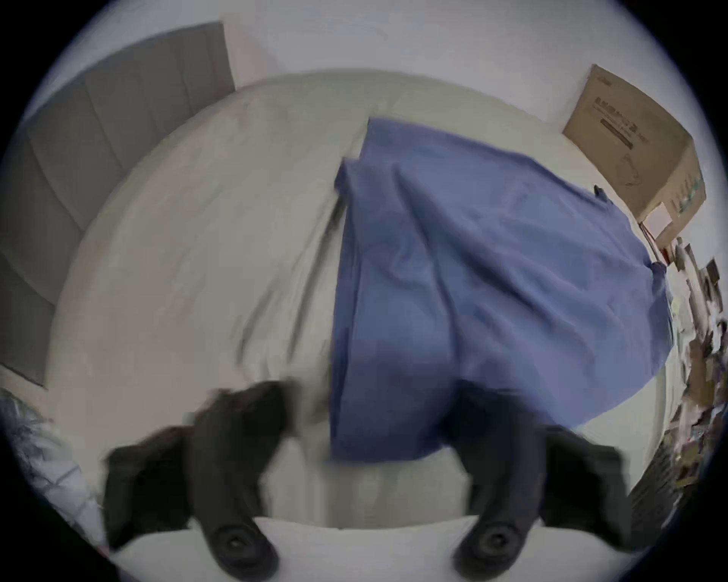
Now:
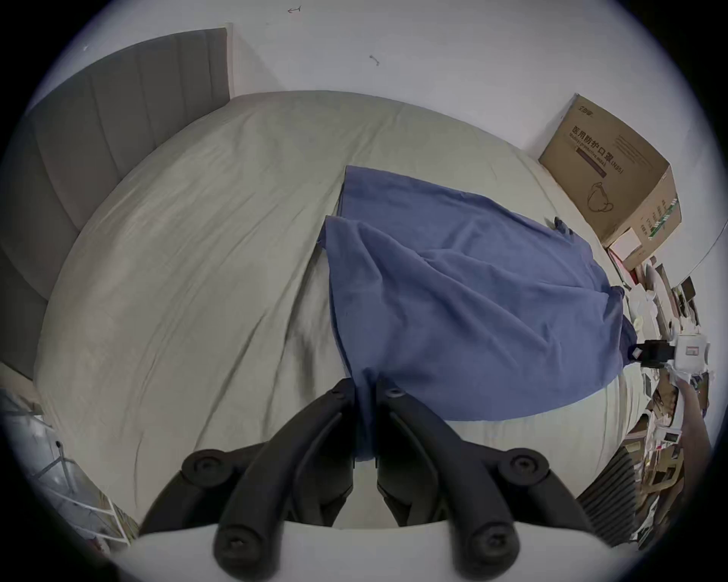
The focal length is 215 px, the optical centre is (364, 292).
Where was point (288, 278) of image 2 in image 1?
[301, 245]
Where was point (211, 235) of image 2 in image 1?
[208, 206]
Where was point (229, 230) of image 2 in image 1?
[230, 199]
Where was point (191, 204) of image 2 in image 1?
[190, 179]
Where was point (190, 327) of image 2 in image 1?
[179, 317]
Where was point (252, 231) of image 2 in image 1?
[256, 195]
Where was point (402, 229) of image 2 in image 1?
[443, 185]
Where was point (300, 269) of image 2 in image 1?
[316, 234]
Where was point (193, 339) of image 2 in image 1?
[181, 331]
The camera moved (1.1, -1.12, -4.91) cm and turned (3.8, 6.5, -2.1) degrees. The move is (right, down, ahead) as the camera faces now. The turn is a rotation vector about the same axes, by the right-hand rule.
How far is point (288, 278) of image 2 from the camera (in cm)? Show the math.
In image 1: (301, 245)
Lens distortion: small
With the camera's turn undone = (301, 245) rotated by (-3.8, -6.5, 2.1) degrees = (276, 255)
Shift in y = 255 − 278 = -23 px
Pixels from centre = 255 − 292 = -37 px
Depth = (focal length × move down − pixels from centre × move ahead) / shift = (215 × (-1.12) − (-37) × (-4.91)) / (-23) = (-240.8 − 181.67) / (-23) = -422.47 / (-23) = 18.4 cm
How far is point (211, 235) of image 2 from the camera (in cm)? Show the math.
In image 1: (208, 206)
Lens distortion: too large to triangulate
Depth ≈ 18.9 cm
